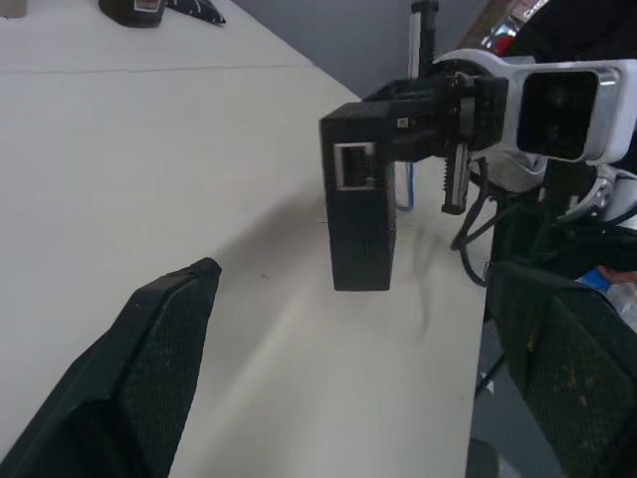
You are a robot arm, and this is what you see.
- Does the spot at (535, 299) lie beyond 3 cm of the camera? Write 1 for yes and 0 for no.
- 1
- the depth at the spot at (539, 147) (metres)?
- 0.186 m
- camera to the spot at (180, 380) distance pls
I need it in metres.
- 0.076 m
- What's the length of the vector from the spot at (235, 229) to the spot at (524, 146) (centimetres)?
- 17.5 cm
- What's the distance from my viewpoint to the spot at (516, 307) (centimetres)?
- 8.5 cm
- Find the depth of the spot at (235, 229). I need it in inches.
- 10.3 in
